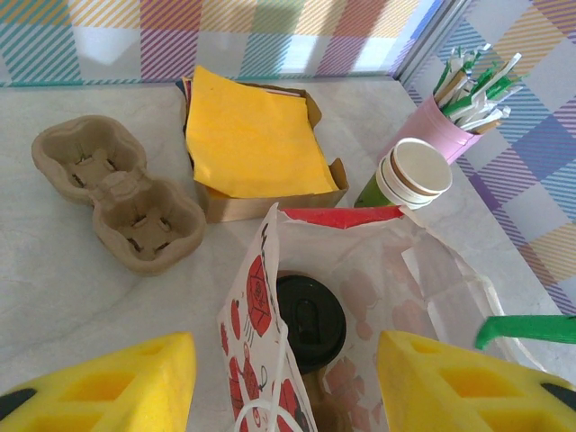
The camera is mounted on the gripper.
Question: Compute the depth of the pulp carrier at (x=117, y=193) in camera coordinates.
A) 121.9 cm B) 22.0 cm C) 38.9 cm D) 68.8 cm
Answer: C

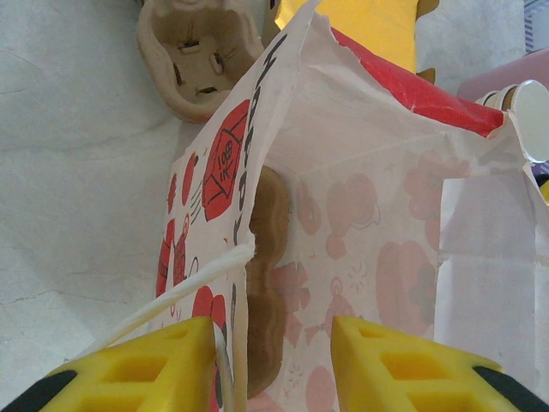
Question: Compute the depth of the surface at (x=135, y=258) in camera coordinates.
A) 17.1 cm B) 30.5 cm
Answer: B

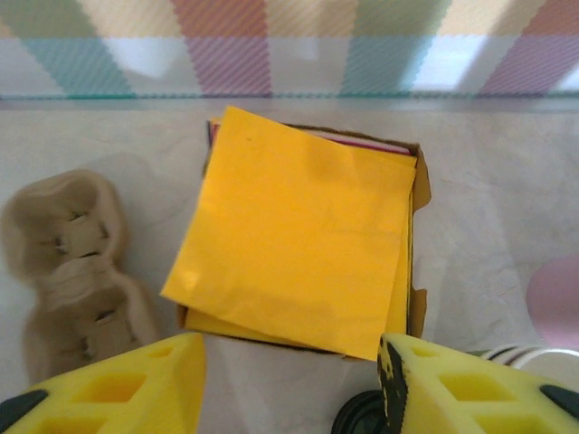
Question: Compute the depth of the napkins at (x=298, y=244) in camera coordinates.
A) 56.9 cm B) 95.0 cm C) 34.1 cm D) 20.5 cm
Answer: C

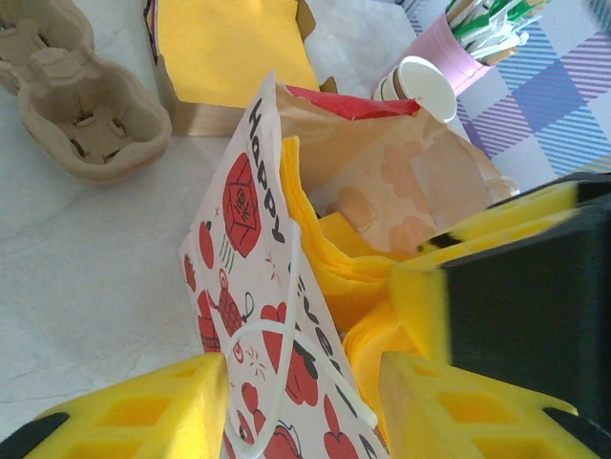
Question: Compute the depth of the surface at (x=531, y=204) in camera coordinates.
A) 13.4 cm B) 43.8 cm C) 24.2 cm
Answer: A

